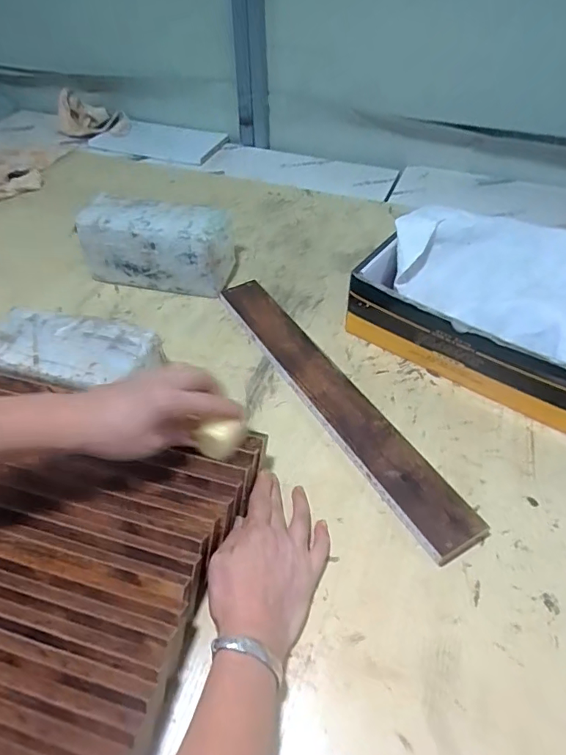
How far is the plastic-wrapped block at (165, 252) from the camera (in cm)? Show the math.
Opposite edges: (76, 234), (235, 254)
Real size: about 23.5 cm
Size in the image = sqrt((235 - 76)^2 + (254 - 234)^2) = 160 px
Focal length: about 510 px
Depth = focal length * real size / size in the image = 510 * 23.5 / 160 = 74.9 cm
